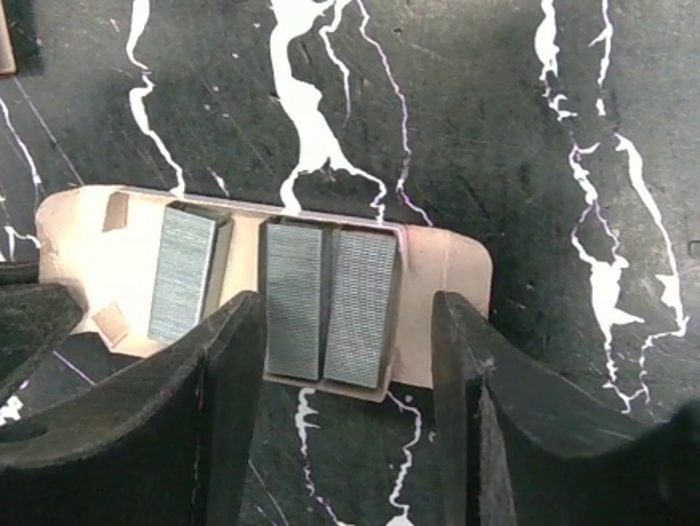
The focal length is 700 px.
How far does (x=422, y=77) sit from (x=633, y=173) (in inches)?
1.83

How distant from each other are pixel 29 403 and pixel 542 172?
0.149 meters

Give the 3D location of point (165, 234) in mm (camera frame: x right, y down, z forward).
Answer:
(-41, -6, 157)

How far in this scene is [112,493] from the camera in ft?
0.224

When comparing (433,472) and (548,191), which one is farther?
(433,472)

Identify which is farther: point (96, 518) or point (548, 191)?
point (548, 191)

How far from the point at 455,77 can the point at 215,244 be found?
0.063 metres

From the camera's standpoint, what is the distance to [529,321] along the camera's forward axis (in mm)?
150

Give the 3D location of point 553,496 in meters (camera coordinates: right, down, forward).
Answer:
(0.015, 0.017, 0.051)

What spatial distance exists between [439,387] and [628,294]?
0.045 metres

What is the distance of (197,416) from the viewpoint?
99mm

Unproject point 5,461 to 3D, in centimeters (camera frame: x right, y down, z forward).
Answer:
(-2.4, 1.4, 5.0)

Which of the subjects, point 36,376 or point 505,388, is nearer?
point 505,388

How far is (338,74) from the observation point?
0.144 m

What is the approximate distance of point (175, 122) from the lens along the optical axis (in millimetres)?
157

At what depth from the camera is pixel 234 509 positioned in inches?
4.94

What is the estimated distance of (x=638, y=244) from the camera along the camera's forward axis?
0.456ft

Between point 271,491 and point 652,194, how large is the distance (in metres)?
0.118

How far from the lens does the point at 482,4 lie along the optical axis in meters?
0.132

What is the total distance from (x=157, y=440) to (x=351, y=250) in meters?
0.073

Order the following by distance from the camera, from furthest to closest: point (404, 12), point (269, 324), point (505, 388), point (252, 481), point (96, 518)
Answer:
point (252, 481)
point (269, 324)
point (404, 12)
point (505, 388)
point (96, 518)

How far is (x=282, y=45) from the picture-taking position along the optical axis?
0.475 feet

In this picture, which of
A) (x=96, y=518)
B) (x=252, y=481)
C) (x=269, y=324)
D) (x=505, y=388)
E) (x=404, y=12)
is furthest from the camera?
(x=252, y=481)
